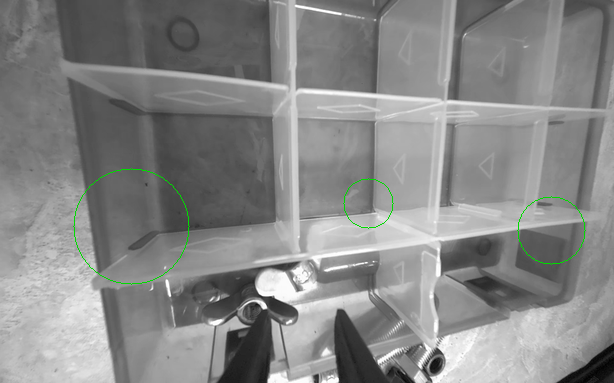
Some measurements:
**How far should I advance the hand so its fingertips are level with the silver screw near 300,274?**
3.9 cm

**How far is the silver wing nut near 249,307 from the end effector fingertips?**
4.7 cm

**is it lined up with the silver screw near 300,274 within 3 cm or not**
yes

